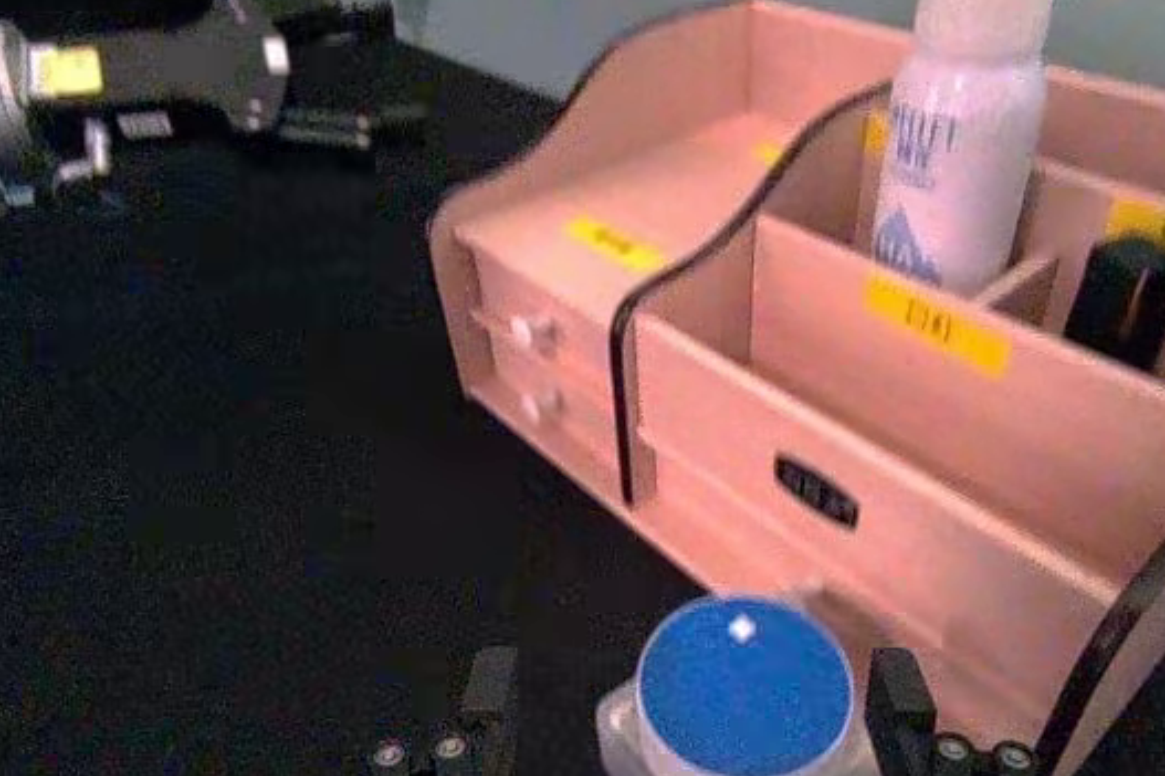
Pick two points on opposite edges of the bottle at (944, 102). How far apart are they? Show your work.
Real span ≈ 4.2 cm
Edge pixels: (891, 93), (1039, 120)
Apparent span = sqrt((1039 - 891)^2 + (120 - 93)^2) = 150 px
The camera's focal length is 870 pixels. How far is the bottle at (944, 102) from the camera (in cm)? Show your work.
Depth = focal length * real span / apparent span = 870 * 4.2 / 150 = 24.4 cm
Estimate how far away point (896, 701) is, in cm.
14.7
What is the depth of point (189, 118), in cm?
35.4
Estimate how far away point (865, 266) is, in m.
0.272
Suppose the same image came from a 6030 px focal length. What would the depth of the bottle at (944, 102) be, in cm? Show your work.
Depth = focal length * real span / apparent span = 6030 * 4.2 / 150 = 168.8 cm
